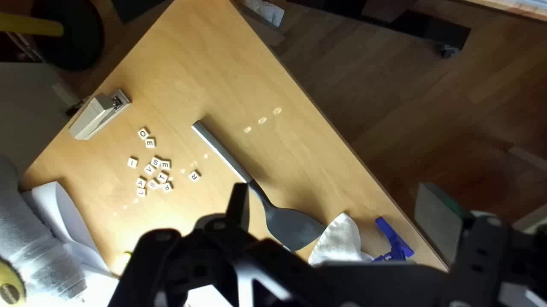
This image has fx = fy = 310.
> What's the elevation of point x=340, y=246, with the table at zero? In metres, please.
approx. 0.037 meters
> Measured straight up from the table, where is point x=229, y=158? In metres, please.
approx. 0.019 meters
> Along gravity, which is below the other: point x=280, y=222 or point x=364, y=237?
point x=364, y=237
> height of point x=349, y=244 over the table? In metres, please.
approx. 0.036 meters
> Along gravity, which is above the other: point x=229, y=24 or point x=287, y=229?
point x=287, y=229
